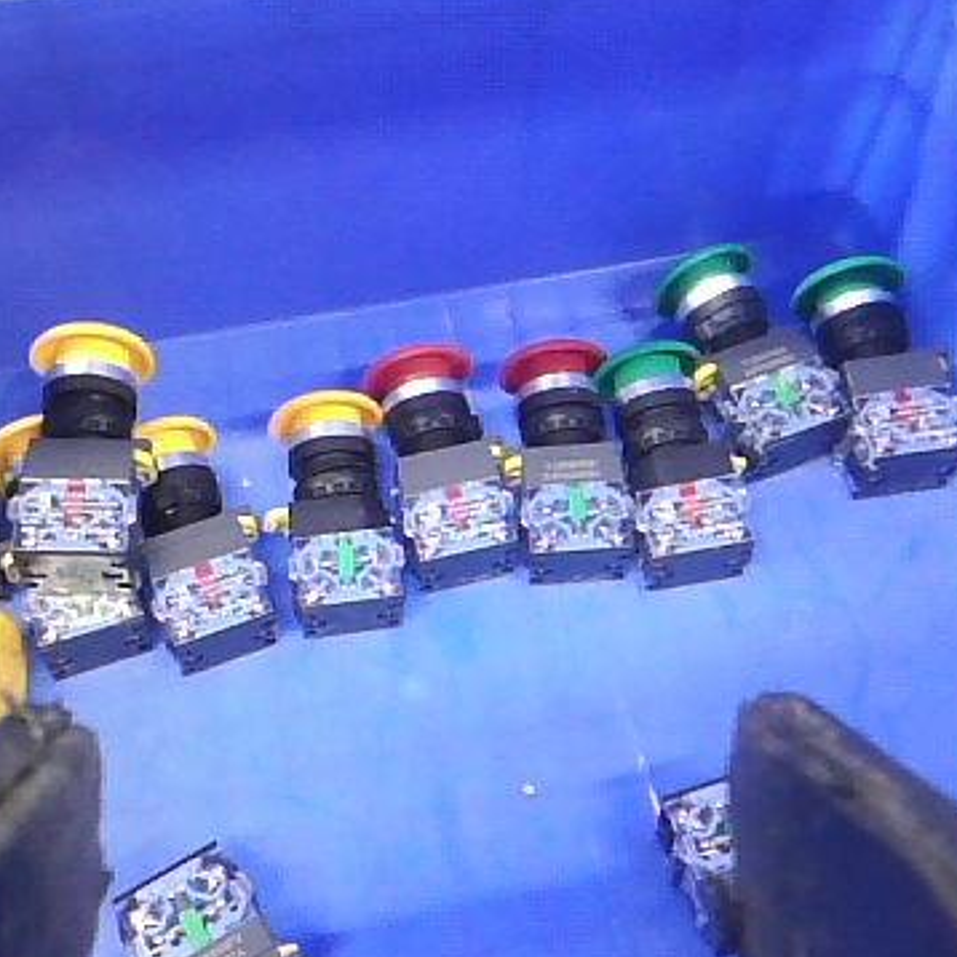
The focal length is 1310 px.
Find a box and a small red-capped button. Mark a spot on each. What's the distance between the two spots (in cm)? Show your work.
Box: at (300, 143), depth ≈ 40.7 cm
Small red-capped button: at (554, 354), depth ≈ 43.6 cm
Difference in the image plane ≈ 10.3 cm
Depth difference = 43.6 − 40.7 = 2.9 cm
Distance = √(difference in the image plane² + depth difference²) = √(10.3² + 2.9²) = 10.7 cm
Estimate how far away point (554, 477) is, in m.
0.421
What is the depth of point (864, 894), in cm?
8.6
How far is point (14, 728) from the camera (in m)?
0.100
